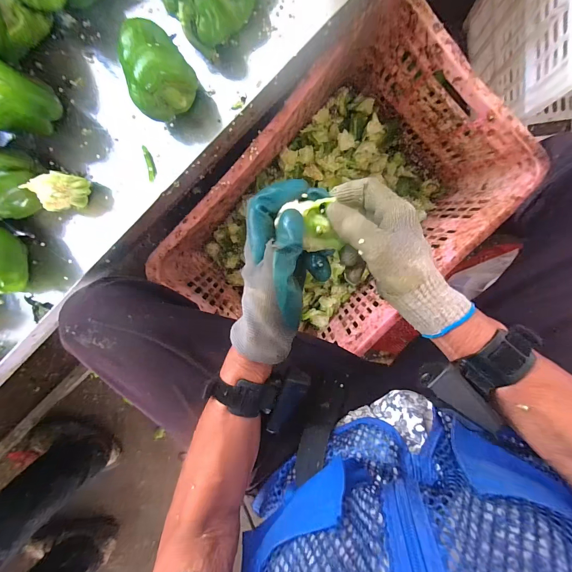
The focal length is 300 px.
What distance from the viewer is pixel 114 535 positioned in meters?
0.769

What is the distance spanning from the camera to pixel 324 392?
1.299 feet

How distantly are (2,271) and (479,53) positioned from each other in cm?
84.9

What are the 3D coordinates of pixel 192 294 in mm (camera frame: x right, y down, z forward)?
(-153, 13, 483)

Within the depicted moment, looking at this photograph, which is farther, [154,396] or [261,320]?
[154,396]

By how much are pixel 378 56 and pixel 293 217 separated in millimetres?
406

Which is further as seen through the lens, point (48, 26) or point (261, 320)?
point (48, 26)

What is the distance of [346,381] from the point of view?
40.9 centimetres

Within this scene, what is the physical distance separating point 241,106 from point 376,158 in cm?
35.5

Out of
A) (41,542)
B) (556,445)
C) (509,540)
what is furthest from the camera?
(41,542)

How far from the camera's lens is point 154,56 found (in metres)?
0.287

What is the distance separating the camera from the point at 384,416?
34.8cm

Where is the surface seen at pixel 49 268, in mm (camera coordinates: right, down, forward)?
(-322, -23, 403)

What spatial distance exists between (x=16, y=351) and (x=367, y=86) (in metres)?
0.716

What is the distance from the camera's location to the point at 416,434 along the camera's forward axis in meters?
0.309

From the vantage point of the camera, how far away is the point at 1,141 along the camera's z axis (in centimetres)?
37.9

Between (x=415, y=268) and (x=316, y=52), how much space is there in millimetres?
290

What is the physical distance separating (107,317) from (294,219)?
229 mm

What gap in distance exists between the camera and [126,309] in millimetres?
328

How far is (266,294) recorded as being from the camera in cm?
26.5

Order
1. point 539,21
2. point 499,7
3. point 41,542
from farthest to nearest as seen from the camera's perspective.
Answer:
point 41,542, point 499,7, point 539,21

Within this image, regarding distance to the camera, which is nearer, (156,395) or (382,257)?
(382,257)

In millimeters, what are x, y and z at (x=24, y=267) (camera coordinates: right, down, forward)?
(-333, -23, 378)
